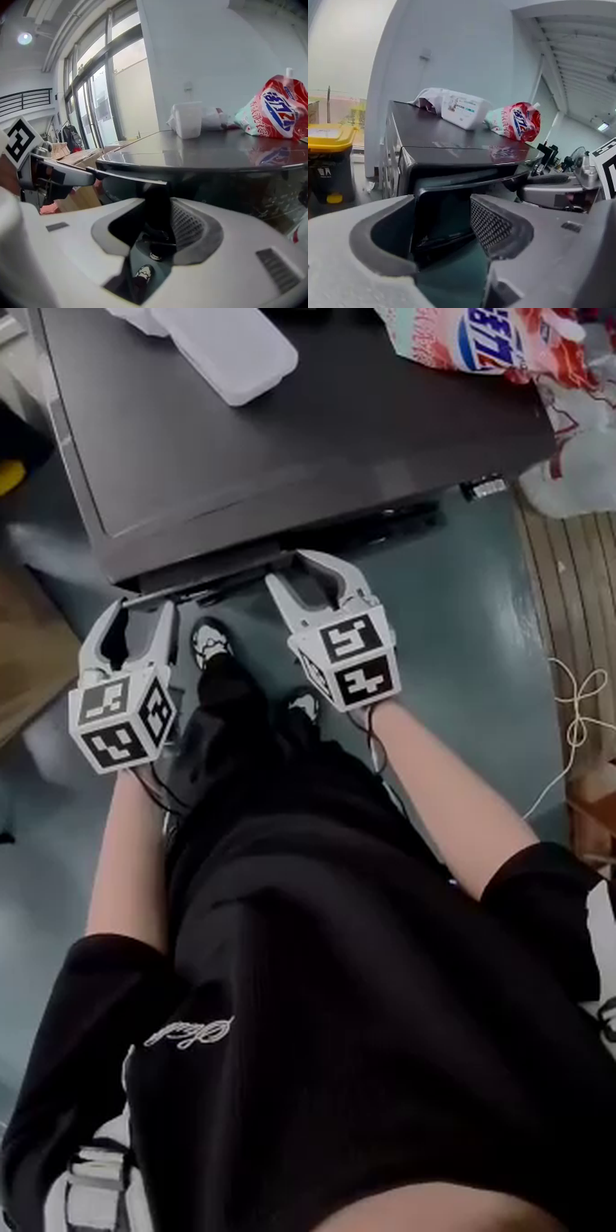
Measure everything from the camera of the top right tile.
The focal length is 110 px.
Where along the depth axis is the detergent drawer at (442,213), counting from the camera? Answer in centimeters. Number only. 11.9
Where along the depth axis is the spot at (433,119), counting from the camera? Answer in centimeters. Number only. 29.6
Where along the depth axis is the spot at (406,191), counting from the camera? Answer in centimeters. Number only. 11.8
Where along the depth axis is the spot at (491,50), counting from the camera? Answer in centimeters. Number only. 94.0
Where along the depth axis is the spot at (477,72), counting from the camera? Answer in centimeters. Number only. 99.5
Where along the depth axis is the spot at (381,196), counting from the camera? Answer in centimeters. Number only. 79.6
